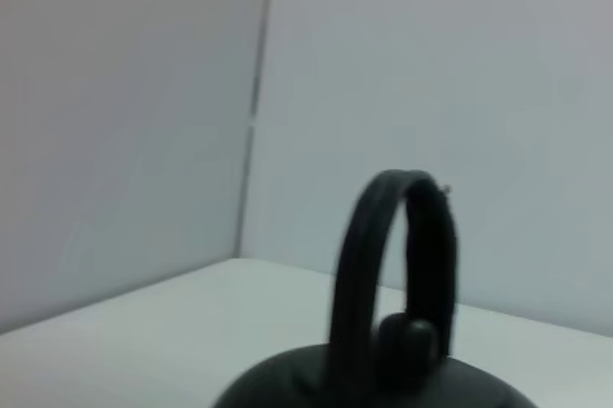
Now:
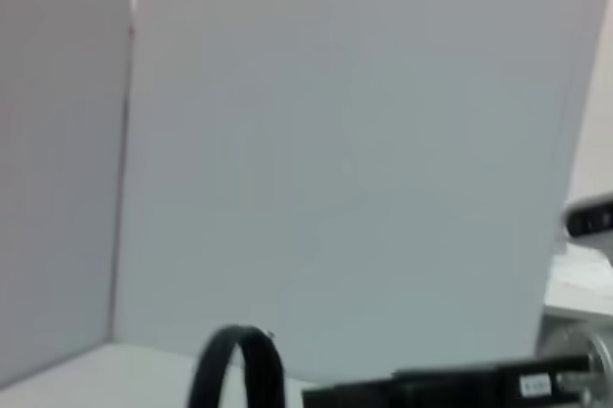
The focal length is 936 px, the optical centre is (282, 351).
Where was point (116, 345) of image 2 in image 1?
[243, 259]
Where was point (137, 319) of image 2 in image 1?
[261, 232]
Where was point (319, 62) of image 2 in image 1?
out of view
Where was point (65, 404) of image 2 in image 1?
[180, 313]
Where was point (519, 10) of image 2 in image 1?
out of view
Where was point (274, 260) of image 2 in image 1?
[418, 165]
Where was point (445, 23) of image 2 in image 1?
out of view
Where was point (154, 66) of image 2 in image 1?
out of view
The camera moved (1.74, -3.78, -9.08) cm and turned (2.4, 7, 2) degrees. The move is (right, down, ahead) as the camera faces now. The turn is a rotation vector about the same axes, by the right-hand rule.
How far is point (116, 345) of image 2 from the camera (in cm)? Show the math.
In image 1: (243, 259)
Lens distortion: small
Corrected for the turn = (243, 259) rotated by (-2.4, -7, -2) degrees = (125, 301)
Disparity in y = 301 - 345 = -44 px
Pixels from centre = 301 - 351 = -50 px
Depth = (focal length * move down - pixels from centre * move ahead) / disparity = (936 * (-3.78) - (-50) * (-9.08)) / (-44) = (-3538.08 - 454) / (-44) = -3992.08 / (-44) = 90.7 cm
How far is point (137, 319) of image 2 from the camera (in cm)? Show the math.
In image 1: (261, 232)
Lens distortion: small
Corrected for the turn = (261, 232) rotated by (-2.4, -7, -2) degrees = (143, 273)
Disparity in y = 273 - 319 = -46 px
Pixels from centre = 273 - 351 = -78 px
Depth = (focal length * move down - pixels from centre * move ahead) / disparity = (936 * (-3.78) - (-78) * (-9.08)) / (-46) = (-3538.08 - 708.24) / (-46) = -4246.32 / (-46) = 92.3 cm
